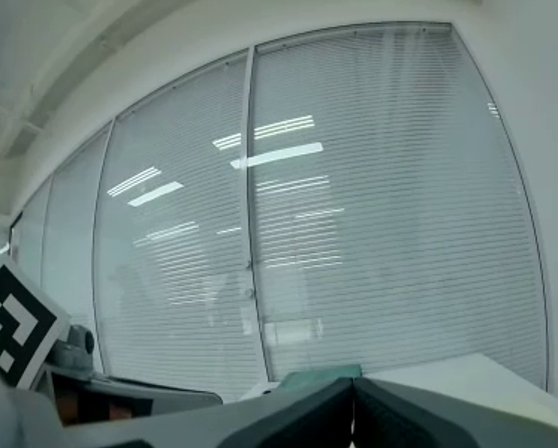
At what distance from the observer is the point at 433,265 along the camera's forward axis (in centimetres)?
61.4

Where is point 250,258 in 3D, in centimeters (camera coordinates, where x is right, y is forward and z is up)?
(-10.6, 85.0, -12.4)

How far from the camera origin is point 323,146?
0.88 m

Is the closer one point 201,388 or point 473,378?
point 473,378

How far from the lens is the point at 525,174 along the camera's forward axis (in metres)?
0.52

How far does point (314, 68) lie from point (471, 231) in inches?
39.73

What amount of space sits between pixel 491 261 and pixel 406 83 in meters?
0.82

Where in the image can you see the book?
(320, 376)

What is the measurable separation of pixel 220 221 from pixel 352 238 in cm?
53.8

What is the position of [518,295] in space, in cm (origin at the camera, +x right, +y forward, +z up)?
(79.6, 46.0, -22.3)

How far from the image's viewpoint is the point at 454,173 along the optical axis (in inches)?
25.84

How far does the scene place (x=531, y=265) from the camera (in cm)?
46.0

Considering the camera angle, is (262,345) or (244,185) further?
(244,185)

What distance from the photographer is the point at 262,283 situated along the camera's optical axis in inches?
32.97

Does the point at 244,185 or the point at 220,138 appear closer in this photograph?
the point at 244,185

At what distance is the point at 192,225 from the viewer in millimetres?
1023

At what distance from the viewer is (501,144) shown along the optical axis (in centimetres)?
60.1

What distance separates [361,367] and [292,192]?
2.204 ft
